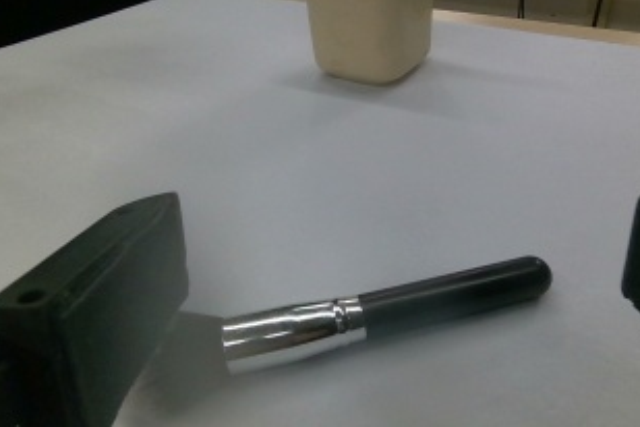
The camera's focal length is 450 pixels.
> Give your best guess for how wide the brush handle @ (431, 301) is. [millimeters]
16 millimeters
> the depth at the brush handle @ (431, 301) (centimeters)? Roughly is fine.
It's 17 centimeters away.
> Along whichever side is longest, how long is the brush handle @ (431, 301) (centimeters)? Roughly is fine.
8 centimeters or so.
